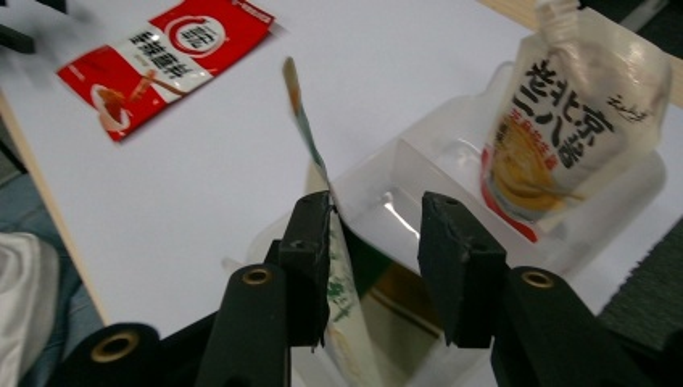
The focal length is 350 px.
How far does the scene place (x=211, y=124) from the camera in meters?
0.365

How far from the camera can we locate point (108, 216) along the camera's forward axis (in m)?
0.324

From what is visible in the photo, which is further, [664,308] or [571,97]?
[664,308]

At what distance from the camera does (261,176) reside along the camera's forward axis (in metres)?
0.329

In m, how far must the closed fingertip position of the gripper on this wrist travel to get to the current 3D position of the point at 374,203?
0.193

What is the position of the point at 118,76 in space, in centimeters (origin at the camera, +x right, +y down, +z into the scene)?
(-24.9, -13.1, 38.8)

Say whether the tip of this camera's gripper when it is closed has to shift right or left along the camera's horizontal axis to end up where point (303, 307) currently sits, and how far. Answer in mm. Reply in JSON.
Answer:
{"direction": "left", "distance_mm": 17}

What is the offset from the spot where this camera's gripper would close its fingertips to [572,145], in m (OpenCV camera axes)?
(0.118, -0.033, 0.079)

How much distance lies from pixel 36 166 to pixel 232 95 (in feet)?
0.707

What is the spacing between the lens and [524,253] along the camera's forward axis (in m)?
0.271

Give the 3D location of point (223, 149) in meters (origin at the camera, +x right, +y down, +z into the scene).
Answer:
(-0.118, -0.044, 0.348)

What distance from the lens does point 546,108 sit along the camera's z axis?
0.663 feet

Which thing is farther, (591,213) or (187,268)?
(187,268)

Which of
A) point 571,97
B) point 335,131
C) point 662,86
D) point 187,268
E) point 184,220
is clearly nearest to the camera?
point 662,86

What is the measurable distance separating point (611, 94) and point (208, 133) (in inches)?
12.97

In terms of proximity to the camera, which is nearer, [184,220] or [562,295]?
[562,295]

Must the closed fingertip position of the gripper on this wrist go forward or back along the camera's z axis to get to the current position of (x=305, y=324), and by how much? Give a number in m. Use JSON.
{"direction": "back", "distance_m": 0.037}

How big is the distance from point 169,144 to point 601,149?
0.358 m

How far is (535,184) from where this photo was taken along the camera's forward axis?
22.3 centimetres

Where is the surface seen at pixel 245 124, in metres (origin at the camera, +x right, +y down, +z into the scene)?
(-0.099, -0.071, 0.361)

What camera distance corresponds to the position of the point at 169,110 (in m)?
0.381

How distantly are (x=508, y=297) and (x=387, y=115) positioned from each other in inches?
11.84

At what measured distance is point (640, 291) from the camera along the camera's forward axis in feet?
2.966

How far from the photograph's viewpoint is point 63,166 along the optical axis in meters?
0.358

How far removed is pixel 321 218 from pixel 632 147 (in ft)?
0.528

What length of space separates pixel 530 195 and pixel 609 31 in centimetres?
10.8

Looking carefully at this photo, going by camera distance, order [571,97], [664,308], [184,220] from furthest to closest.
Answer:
[664,308] → [184,220] → [571,97]
